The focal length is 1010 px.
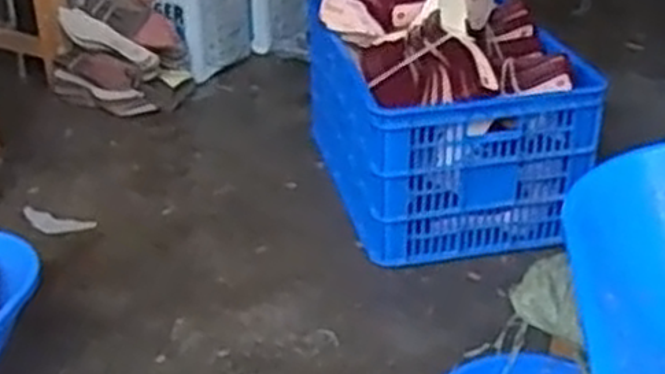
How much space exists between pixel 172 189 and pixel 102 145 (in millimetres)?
261

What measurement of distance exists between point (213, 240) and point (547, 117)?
63.1 centimetres

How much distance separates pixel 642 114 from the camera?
89.36 inches

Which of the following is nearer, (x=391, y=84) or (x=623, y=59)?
(x=391, y=84)

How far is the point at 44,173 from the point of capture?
211.0 cm

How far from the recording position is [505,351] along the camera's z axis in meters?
1.156

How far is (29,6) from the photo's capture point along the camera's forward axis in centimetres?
246.9

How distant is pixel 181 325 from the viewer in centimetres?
163.0

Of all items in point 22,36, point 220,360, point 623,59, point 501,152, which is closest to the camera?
point 220,360

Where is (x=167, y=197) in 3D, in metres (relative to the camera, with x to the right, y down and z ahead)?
(-0.327, 0.022, 1.995)

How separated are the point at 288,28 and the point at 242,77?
0.299 m

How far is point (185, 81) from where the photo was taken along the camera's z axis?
2346 millimetres

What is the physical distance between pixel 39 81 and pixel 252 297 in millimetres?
1157

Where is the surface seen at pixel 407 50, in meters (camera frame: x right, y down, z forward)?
(0.128, -0.233, 1.716)

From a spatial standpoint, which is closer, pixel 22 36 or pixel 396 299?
pixel 396 299

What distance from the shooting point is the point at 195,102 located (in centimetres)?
235.6

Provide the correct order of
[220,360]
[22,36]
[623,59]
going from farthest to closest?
[623,59]
[22,36]
[220,360]

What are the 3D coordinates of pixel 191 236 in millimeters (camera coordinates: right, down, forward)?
(-261, 91, 1856)

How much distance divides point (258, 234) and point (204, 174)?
26.4cm

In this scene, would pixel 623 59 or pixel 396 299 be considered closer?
pixel 396 299

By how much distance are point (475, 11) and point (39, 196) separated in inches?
36.91

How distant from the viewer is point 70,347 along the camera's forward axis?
158.9 cm

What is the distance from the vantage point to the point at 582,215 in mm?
843
